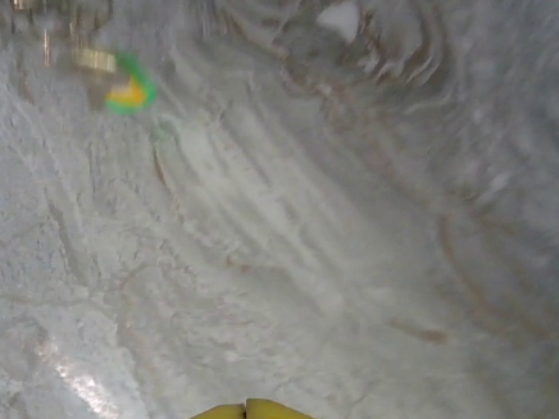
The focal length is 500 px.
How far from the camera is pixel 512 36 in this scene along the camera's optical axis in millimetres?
234

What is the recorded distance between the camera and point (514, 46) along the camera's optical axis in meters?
0.233

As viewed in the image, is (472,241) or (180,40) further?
(180,40)

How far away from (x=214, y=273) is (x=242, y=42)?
115 millimetres

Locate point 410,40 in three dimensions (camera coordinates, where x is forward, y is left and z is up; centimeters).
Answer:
(24.0, -6.0, 7.8)

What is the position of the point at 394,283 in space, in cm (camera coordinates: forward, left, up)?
(21.3, -4.8, -3.1)

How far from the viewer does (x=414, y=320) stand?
0.208 m

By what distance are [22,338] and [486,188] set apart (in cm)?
22.0

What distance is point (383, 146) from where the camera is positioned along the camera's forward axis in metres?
0.228

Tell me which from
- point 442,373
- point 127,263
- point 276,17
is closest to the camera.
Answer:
point 442,373

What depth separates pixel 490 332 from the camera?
203 millimetres

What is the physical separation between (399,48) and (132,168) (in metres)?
0.137

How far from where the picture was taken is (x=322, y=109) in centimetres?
23.6

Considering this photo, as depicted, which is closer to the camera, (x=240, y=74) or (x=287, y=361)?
(x=287, y=361)

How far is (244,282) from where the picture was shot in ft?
0.722

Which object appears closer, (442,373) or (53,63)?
(442,373)

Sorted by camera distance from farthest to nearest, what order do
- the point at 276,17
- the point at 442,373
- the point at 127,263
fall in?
the point at 276,17
the point at 127,263
the point at 442,373

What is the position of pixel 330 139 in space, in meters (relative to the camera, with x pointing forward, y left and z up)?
(0.232, -0.023, 0.032)

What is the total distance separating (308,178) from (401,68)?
0.066 m

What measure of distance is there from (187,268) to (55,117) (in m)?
0.109

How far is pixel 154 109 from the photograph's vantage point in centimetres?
24.7

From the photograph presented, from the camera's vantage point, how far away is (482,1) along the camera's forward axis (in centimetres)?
24.0

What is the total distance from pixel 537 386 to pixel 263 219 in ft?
0.420
